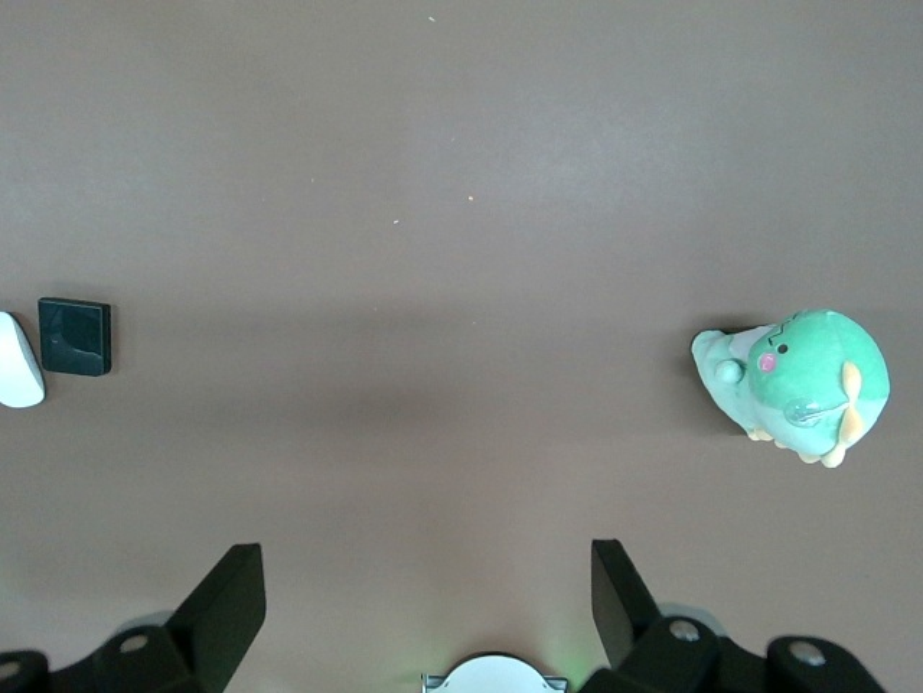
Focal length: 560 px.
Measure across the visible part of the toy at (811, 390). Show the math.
True size: about 15.5 cm
Edge pixels: (721, 409), (887, 375)
Size in pixels = sqrt((887 - 721)^2 + (409 - 375)^2) = 169 px
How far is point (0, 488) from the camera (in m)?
0.684
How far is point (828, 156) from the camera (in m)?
0.565
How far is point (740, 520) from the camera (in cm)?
65.4
